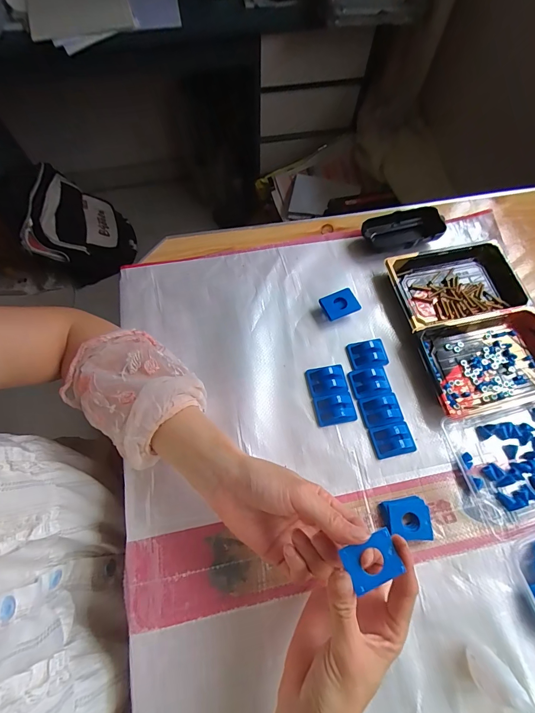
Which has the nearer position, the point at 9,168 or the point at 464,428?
the point at 464,428

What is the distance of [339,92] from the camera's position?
1047 mm

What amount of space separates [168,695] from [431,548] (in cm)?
27.0

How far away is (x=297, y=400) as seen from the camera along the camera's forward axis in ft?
1.315

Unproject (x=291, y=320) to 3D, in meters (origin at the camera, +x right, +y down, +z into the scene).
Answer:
(0.030, -0.045, 0.442)

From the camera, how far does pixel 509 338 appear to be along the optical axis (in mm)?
435

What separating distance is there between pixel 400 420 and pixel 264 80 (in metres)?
1.038

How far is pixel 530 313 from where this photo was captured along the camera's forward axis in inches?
16.91

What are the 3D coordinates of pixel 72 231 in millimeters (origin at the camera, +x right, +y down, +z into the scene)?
(-725, -465, 1293)

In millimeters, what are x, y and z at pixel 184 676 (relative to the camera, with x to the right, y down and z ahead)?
(-72, 279, 302)

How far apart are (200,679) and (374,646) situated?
0.525ft

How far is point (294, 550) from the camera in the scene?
27.7 cm

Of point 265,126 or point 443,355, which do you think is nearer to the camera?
point 443,355

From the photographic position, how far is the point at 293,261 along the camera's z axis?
1.565ft

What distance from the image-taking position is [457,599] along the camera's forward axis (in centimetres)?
32.8

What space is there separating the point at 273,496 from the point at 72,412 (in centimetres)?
61.4

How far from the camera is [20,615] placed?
27.6cm

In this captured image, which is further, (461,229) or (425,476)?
(461,229)

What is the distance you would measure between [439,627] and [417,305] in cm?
34.8

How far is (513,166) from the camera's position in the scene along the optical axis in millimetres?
1220

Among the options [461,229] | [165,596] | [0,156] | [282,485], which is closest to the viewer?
[282,485]

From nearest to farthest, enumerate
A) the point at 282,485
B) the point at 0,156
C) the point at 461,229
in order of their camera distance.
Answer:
the point at 282,485 → the point at 461,229 → the point at 0,156

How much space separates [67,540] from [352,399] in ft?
1.094
